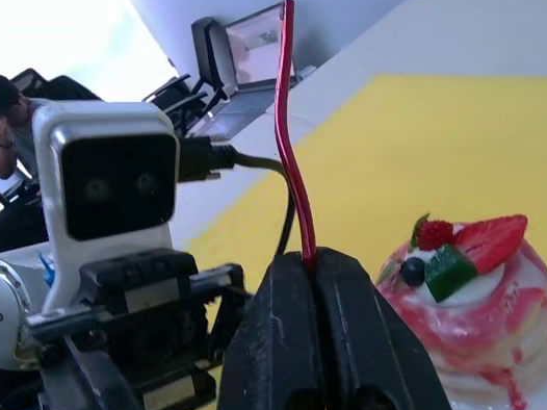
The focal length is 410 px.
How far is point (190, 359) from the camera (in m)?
0.157
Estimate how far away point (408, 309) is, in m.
0.211
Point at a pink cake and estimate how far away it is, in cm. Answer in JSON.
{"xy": [473, 295], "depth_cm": 19.2}
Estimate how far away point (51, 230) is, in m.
0.151
